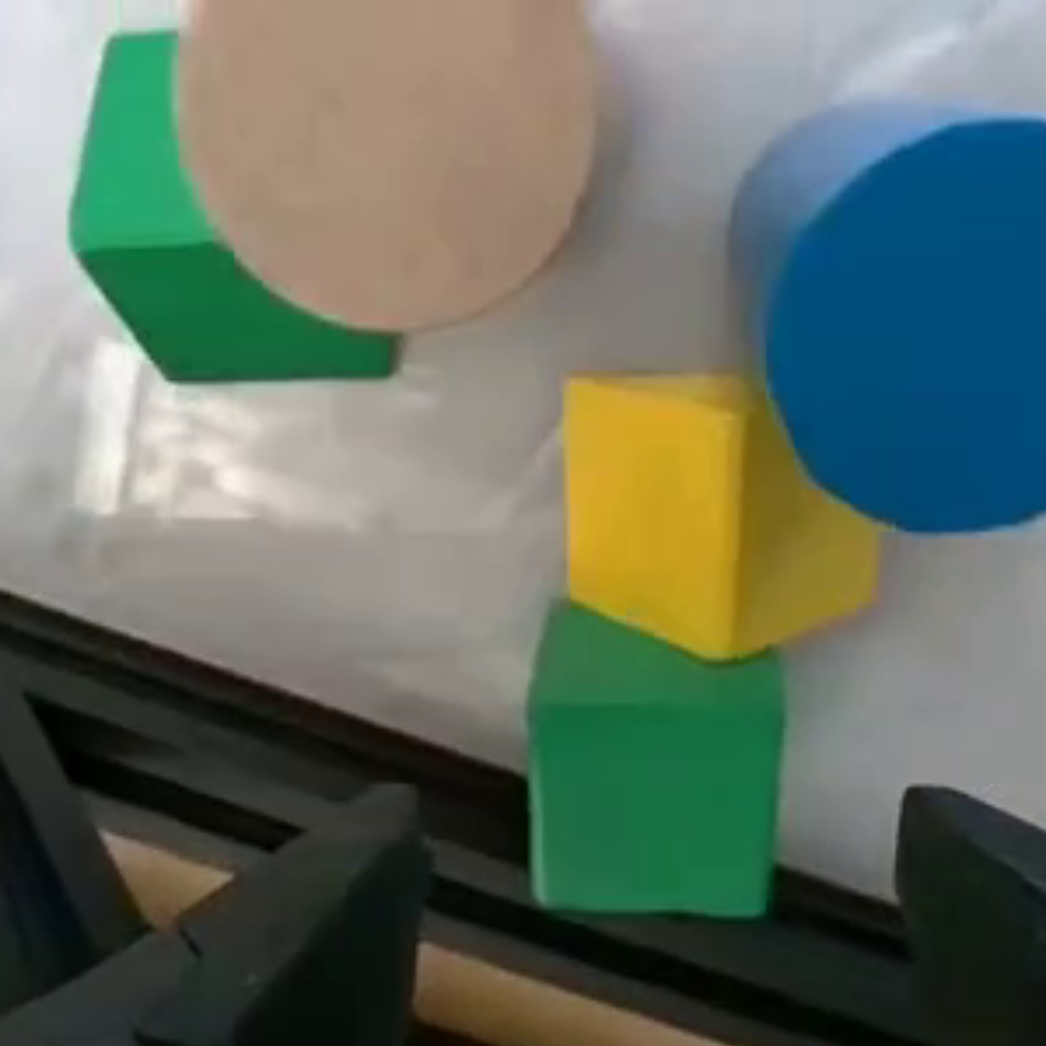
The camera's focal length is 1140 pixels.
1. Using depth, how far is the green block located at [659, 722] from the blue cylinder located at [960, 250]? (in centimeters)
They're about 6.3 cm apart.
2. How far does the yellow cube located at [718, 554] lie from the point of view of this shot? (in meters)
It's 0.128 m away.
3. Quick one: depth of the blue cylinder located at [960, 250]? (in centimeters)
About 7.8 cm.
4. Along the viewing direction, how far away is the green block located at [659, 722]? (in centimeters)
Maybe 12.8 cm.
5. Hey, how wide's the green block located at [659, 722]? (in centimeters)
About 2.8 cm, judging by the image.
